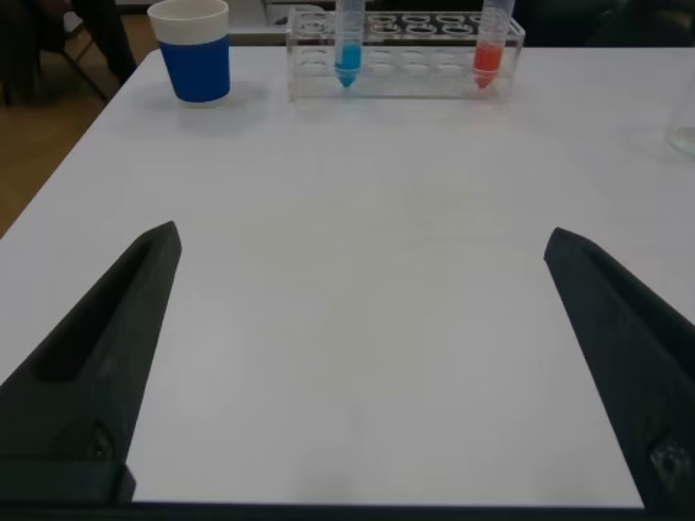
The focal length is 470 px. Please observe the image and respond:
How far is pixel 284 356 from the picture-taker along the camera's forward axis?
265 mm

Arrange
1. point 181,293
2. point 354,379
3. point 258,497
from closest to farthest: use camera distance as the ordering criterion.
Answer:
point 258,497
point 354,379
point 181,293

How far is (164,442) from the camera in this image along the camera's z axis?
22.6 cm

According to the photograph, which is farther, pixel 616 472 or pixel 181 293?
pixel 181 293

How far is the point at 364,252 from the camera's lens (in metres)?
0.330

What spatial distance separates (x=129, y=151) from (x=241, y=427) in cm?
29.8

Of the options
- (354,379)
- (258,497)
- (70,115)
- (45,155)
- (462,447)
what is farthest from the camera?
(70,115)

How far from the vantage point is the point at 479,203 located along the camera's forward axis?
376mm

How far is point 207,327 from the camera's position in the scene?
27.7 cm

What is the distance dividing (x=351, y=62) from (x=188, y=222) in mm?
251

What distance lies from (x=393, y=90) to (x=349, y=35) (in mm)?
76

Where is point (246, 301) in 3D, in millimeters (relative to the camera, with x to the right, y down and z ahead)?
(-64, 26, 293)

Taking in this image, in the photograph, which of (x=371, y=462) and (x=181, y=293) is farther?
(x=181, y=293)

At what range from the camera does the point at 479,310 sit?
29.5cm

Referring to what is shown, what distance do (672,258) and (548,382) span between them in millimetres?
156

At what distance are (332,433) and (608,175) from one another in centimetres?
33.2

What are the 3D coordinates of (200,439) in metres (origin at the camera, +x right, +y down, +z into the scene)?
(-0.073, 0.089, 0.228)

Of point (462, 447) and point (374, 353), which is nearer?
point (462, 447)

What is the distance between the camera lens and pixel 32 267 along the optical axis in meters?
0.308

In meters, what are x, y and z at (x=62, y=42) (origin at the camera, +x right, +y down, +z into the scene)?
(-1.391, -1.066, 2.190)

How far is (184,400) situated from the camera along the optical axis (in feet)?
0.795

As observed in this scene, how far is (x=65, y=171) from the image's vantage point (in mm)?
390

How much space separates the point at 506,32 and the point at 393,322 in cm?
34.9
